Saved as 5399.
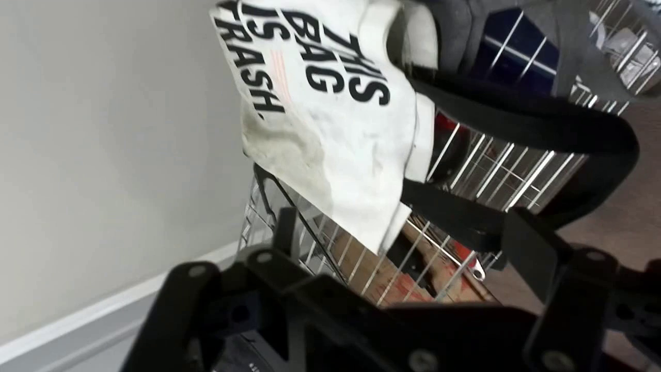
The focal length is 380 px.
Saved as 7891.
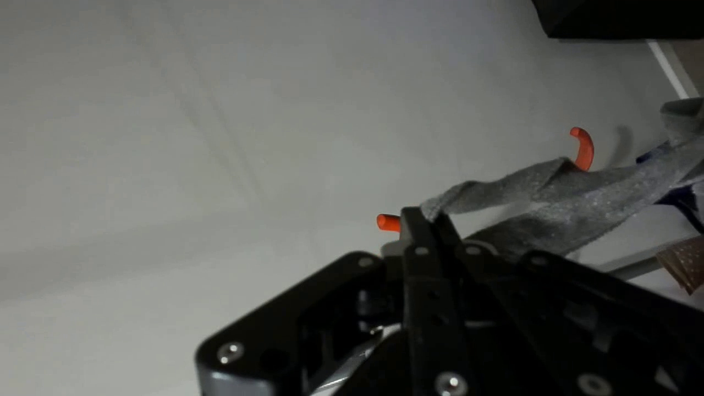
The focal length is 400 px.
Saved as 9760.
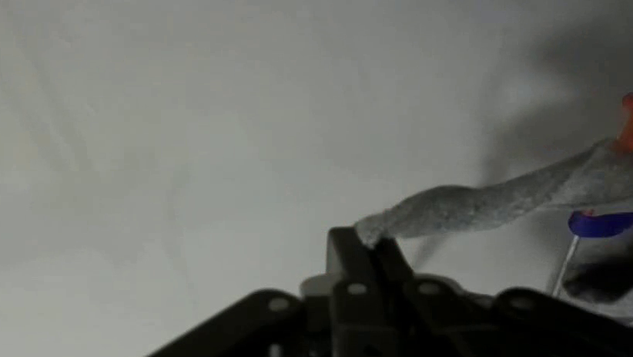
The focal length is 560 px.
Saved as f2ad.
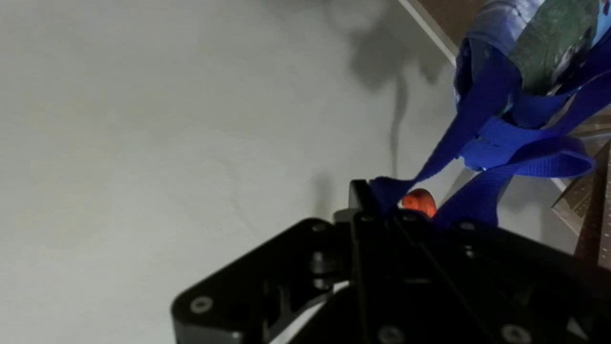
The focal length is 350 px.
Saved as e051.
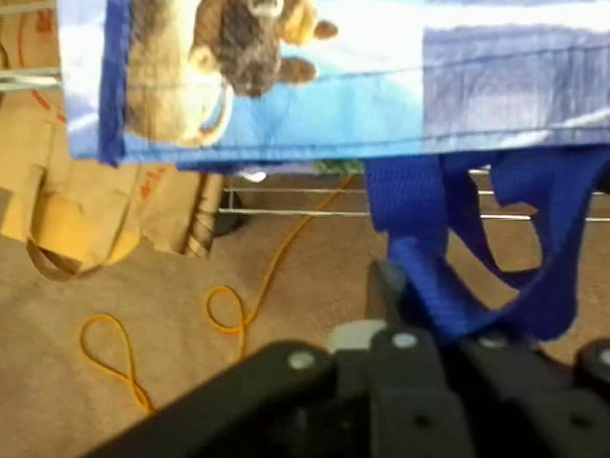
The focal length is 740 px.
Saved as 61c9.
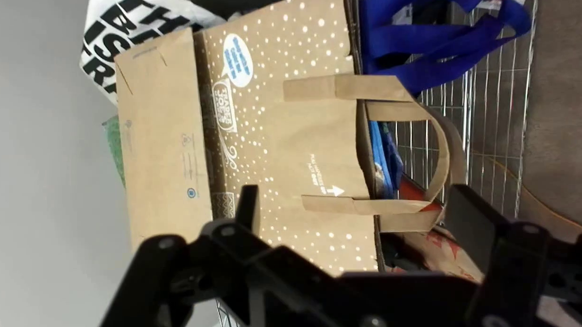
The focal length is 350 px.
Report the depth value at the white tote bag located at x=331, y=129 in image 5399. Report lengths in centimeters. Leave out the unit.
53.2
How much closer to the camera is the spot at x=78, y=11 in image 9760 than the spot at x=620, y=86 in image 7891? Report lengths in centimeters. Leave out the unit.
59.5
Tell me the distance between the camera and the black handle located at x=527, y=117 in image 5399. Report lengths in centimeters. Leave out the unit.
32.4
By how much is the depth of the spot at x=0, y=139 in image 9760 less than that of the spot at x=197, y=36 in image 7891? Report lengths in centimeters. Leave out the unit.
28.8
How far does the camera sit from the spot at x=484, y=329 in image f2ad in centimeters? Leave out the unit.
7.2
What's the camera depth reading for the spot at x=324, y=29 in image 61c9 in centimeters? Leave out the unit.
28.7
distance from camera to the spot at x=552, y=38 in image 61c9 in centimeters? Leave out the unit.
101.3
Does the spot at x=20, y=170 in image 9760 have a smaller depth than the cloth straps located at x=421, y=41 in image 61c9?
No
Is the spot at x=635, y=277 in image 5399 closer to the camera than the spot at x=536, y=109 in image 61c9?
Yes
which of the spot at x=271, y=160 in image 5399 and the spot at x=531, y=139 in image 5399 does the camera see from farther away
spot at x=271, y=160 in image 5399
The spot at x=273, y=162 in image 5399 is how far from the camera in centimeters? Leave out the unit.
61.3
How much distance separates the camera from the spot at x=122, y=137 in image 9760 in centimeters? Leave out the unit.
67.0
